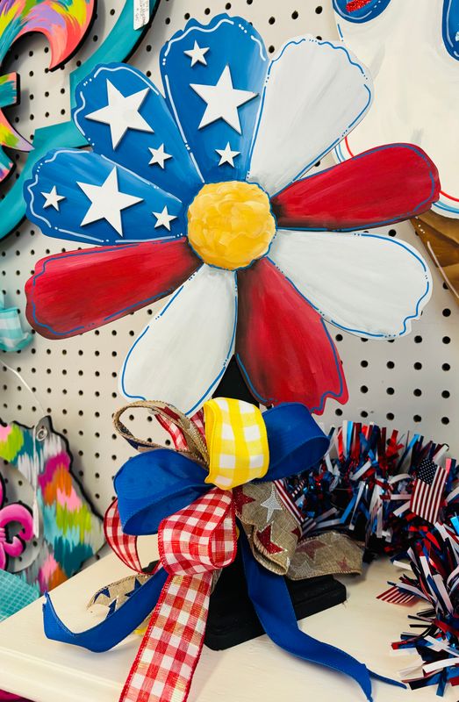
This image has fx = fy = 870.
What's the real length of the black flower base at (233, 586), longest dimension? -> 0.301 metres
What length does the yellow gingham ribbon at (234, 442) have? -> 0.085 metres
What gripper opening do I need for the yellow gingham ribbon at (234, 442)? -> 0.059 metres
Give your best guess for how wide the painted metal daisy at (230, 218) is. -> 0.439 metres
